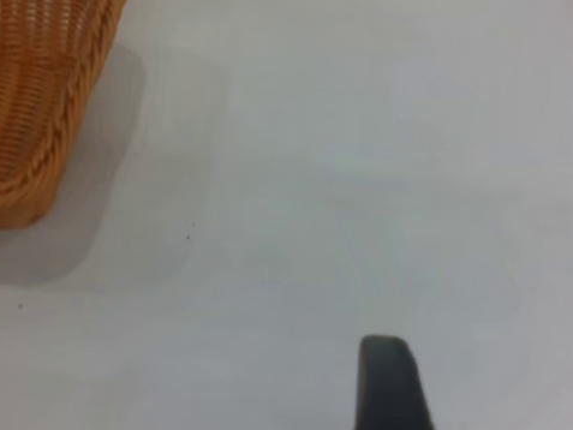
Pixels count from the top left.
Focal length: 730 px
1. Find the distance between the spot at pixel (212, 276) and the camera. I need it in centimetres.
44.9cm
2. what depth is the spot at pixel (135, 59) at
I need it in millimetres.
529mm
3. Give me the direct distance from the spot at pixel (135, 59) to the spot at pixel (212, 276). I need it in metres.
0.183m
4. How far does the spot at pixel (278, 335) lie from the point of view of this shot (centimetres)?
43.5cm
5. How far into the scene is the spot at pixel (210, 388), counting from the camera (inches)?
16.3in
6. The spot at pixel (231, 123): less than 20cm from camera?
no
